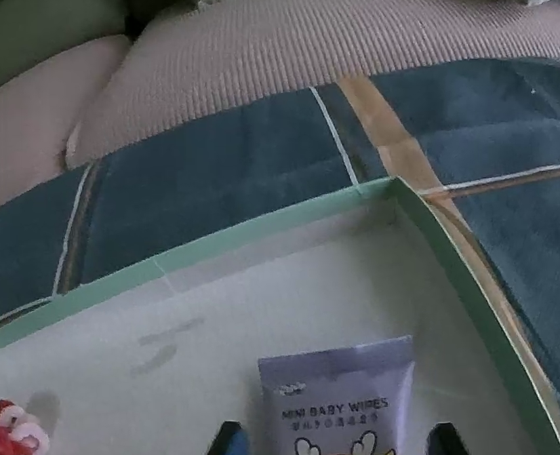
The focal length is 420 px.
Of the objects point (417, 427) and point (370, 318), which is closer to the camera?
point (417, 427)

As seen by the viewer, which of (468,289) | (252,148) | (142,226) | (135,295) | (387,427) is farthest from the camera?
(252,148)

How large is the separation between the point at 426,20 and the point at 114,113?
1.105ft

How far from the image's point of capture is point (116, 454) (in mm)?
159

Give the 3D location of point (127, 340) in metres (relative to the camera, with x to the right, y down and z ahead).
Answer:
(-0.079, 0.054, 0.198)

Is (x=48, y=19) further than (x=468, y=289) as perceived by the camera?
Yes

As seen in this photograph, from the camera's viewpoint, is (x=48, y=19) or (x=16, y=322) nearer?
(x=16, y=322)

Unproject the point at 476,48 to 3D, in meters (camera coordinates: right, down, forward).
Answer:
(0.179, -0.184, 0.348)

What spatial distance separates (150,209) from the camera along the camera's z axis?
26.4cm

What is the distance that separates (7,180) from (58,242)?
0.776ft

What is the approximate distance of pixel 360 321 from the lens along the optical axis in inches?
6.89

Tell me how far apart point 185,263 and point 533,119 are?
9.36 inches

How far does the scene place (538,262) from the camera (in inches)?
6.76

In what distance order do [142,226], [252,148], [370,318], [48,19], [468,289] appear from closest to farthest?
1. [468,289]
2. [370,318]
3. [142,226]
4. [252,148]
5. [48,19]

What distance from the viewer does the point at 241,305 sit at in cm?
19.5

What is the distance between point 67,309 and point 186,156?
140mm

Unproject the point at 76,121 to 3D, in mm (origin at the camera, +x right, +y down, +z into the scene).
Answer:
(-264, -149, 490)

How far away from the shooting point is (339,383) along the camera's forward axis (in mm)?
144

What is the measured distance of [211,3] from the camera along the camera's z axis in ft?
1.83

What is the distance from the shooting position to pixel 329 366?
15.0cm

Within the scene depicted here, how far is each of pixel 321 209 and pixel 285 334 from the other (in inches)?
2.34

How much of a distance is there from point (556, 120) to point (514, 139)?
0.04 m

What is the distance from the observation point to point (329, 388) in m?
0.14
